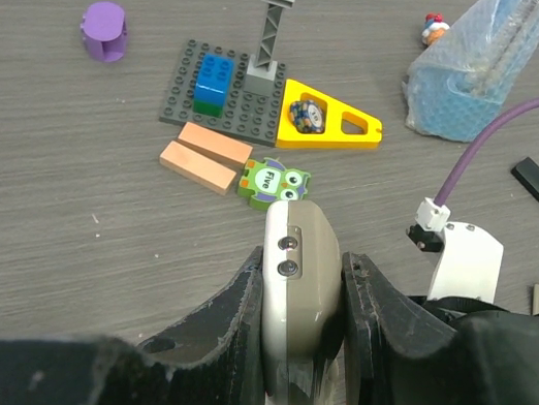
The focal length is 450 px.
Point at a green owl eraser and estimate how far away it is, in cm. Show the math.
Location: (272, 184)
Edges: (265, 210), (281, 164)
Size in pixels = √((281 - 265)² + (210 - 164)²) = 49 px
Actual size ≈ 5.3 cm
Distance = focal length × actual size / size in pixels = 450 × 5.3 / 49 = 48.7 cm
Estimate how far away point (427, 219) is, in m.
0.324
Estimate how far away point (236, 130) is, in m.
0.492
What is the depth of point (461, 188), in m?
0.553
